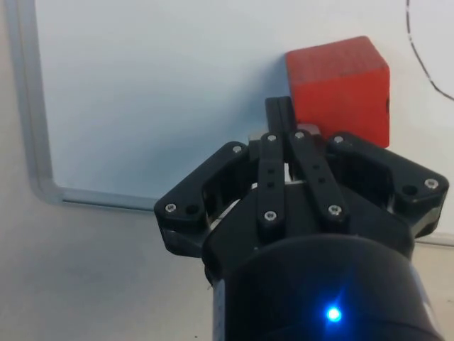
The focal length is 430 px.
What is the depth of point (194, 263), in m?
0.390
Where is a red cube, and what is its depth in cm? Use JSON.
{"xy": [338, 83], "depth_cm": 21.5}
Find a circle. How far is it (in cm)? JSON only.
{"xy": [420, 56], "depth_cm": 27.0}
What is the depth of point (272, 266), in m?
0.118
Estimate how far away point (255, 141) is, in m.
0.199
